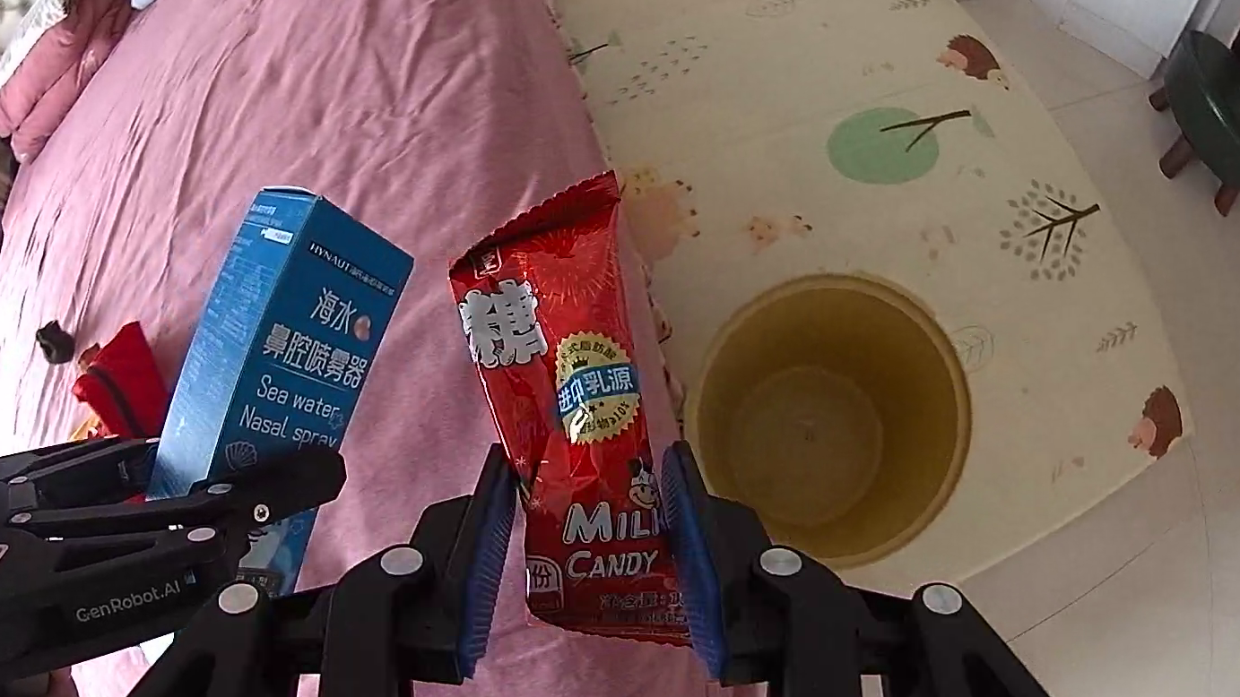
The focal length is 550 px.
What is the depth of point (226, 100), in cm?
50.1
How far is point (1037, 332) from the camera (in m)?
0.638
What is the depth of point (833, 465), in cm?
67.8
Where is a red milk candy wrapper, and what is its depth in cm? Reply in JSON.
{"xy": [537, 290], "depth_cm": 12.6}
